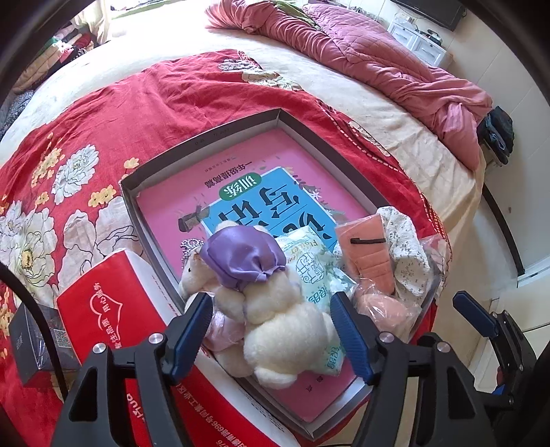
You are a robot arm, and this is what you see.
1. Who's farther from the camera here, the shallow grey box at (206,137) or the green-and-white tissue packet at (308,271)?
The shallow grey box.
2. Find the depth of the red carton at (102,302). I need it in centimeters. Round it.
9 centimeters.
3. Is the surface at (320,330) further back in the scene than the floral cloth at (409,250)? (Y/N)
N.
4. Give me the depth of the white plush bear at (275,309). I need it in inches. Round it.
4 inches.
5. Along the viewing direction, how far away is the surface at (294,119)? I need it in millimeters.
243 millimeters.
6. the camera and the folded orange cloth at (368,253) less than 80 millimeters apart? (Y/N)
N.
